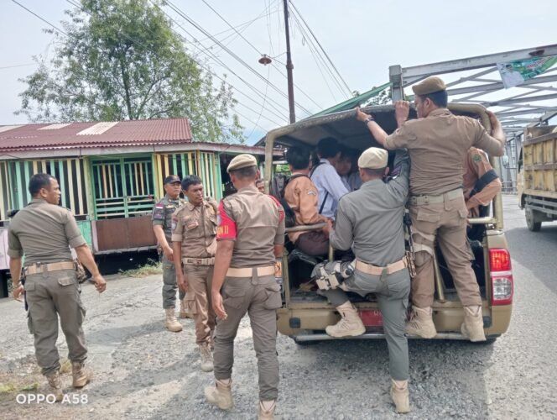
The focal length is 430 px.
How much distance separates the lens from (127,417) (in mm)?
3209

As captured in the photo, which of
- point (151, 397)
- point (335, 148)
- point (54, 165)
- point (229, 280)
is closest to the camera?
point (229, 280)

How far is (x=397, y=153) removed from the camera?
11.0ft

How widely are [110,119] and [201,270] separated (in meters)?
20.9

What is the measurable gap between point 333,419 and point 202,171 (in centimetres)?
894

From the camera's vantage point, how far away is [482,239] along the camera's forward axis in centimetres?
334

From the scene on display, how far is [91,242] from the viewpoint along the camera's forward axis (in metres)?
10.5

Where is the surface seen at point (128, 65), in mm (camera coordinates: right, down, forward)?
(-8126, -7853, 23203)

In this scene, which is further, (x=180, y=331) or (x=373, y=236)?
(x=180, y=331)

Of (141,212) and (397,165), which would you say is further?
(141,212)

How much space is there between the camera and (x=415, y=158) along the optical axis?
3.15 m

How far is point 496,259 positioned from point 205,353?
2.65 m

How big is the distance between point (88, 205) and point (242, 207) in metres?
8.94

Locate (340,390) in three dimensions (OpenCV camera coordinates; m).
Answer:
(0.48, 1.40, 3.33)

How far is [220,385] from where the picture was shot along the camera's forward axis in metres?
3.13

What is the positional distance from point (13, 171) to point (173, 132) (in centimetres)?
432

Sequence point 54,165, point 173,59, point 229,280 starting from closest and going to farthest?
1. point 229,280
2. point 54,165
3. point 173,59

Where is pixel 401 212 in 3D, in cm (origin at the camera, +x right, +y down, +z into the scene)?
(90, 2, 312)

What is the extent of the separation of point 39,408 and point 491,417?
3368 mm

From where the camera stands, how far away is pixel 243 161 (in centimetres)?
306

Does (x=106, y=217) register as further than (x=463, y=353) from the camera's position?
Yes

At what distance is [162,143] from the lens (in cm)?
1053

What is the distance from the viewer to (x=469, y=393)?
10.3 ft
